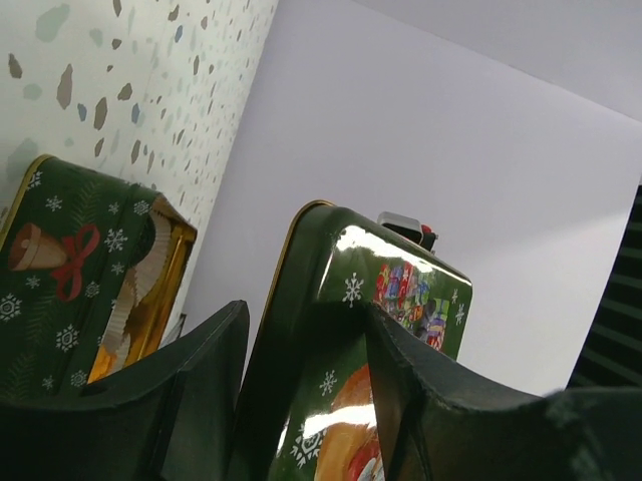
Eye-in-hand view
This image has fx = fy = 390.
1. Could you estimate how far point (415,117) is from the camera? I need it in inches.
32.9
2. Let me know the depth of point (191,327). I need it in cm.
84.6
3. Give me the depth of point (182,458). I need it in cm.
7.6
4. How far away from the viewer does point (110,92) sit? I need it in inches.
8.9
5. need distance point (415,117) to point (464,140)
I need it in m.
0.121
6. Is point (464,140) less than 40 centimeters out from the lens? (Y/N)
N
